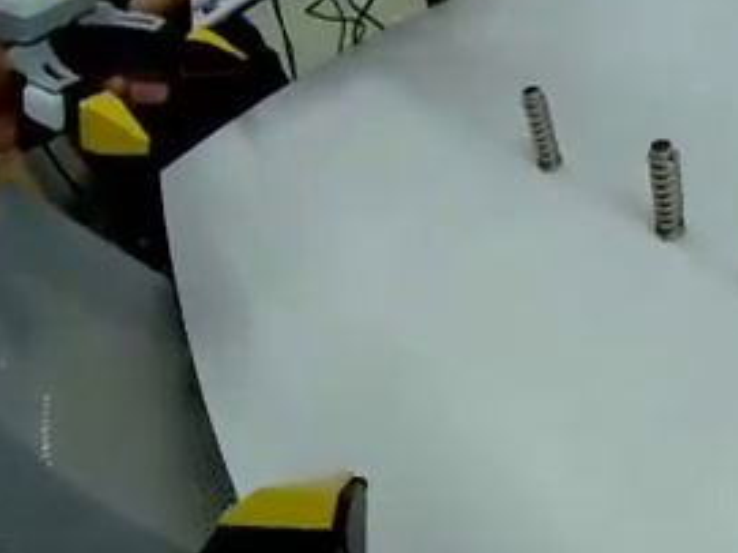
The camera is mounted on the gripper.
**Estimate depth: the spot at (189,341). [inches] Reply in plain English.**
The camera sees the spot at (189,341) at a depth of 16.0 inches.

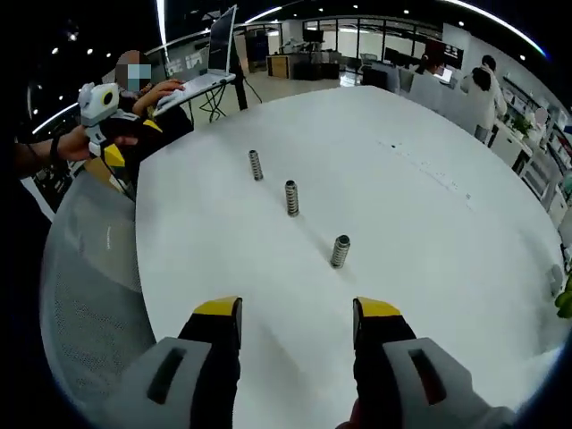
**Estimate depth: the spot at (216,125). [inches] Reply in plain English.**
The camera sees the spot at (216,125) at a depth of 20.8 inches.

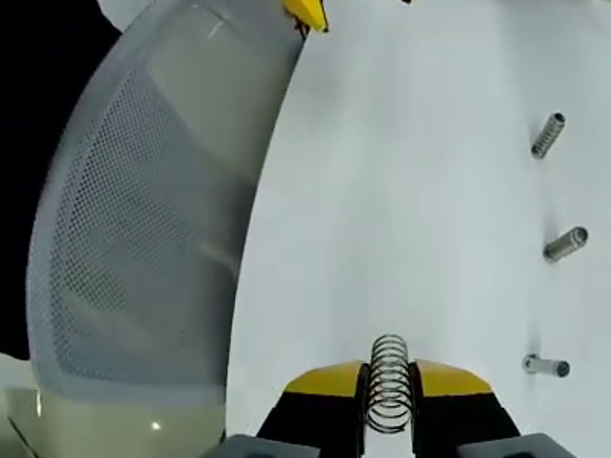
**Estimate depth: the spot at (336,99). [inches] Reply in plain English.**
The camera sees the spot at (336,99) at a depth of 12.9 inches.

